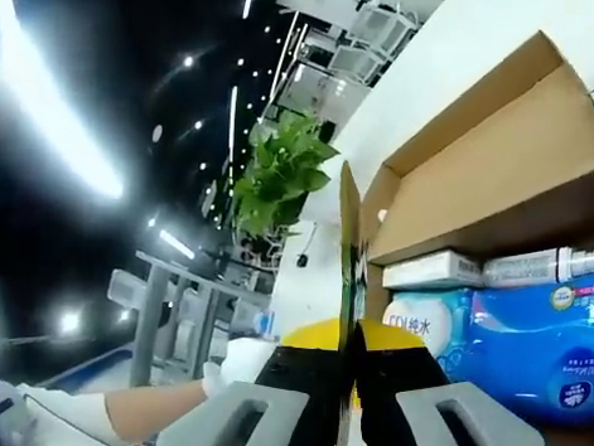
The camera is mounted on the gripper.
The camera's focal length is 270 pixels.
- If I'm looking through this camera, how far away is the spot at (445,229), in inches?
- 7.6 inches
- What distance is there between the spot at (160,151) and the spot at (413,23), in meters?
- 3.262 meters
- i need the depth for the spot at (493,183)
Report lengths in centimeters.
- 16.1 centimeters
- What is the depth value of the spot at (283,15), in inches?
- 170.1 inches
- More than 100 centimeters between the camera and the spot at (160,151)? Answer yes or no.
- yes
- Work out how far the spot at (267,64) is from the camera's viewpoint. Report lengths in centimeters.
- 504.6 centimeters
